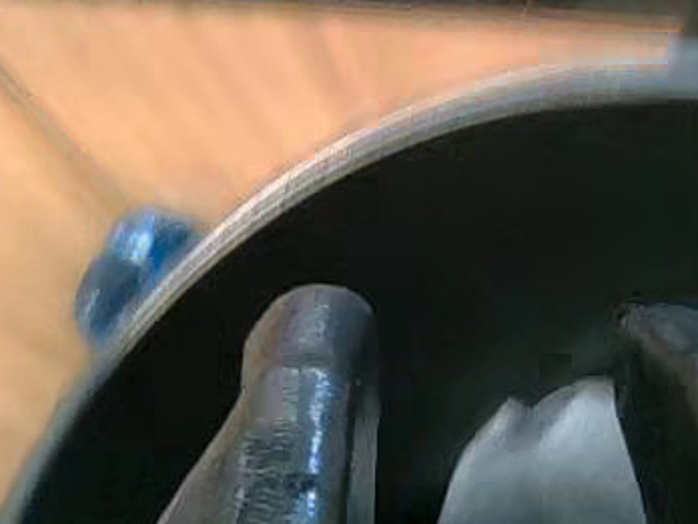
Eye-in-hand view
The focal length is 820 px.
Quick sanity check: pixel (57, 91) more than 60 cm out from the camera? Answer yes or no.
yes
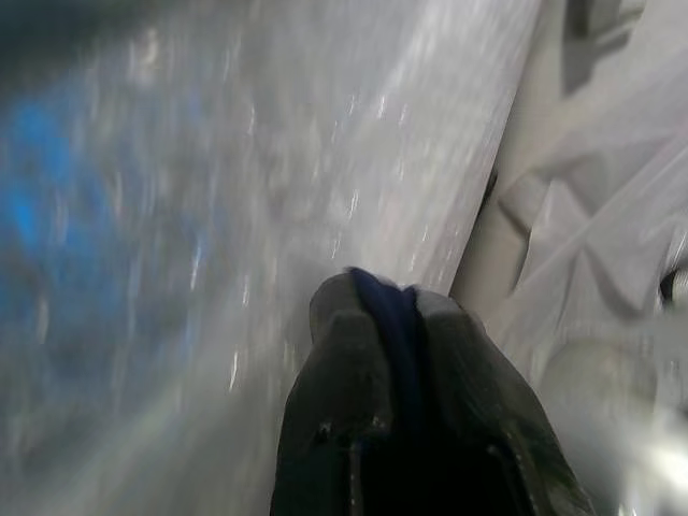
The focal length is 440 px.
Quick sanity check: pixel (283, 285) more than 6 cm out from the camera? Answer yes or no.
yes
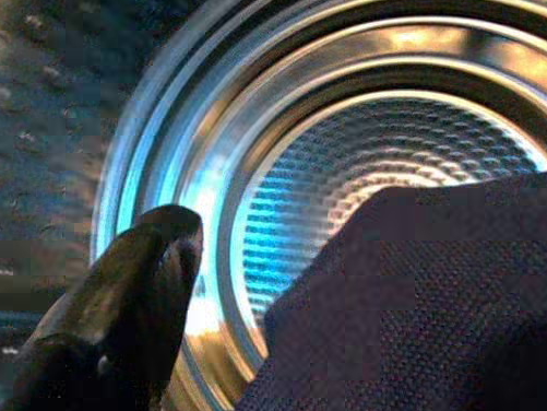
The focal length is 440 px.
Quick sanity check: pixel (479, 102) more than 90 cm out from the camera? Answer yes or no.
no
